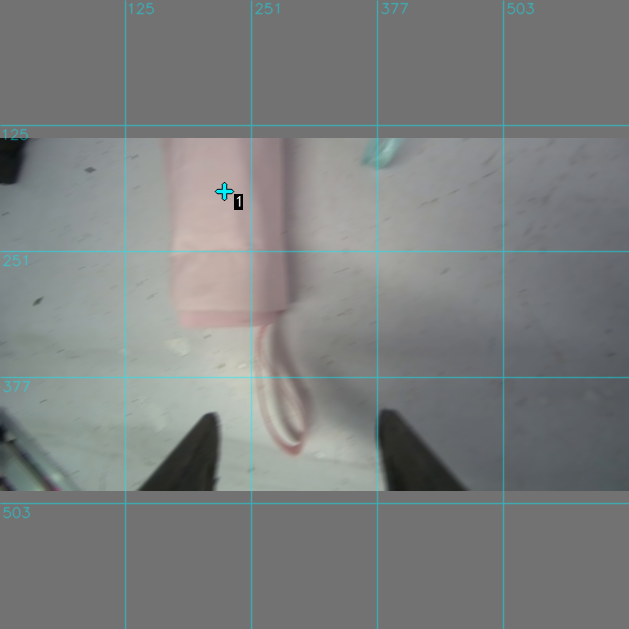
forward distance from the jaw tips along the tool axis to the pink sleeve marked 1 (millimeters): 73
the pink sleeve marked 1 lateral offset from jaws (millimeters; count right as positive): -39
